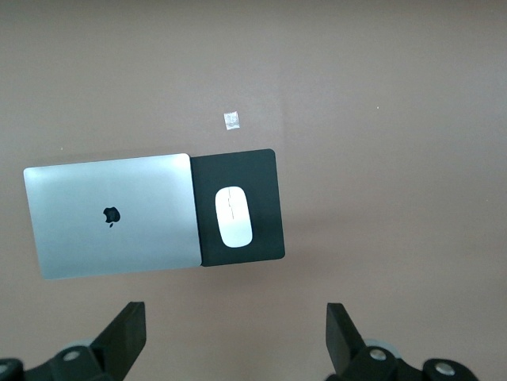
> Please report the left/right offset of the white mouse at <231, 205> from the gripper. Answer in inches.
1.4 in left
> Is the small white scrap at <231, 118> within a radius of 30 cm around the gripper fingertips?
no
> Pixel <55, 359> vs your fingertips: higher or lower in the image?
lower
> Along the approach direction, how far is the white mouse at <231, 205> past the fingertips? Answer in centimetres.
39.9 cm
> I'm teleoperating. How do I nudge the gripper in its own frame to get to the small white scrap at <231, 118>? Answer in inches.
1.3 in left, 6.4 in up, 15.7 in forward
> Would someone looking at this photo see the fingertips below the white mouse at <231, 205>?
yes
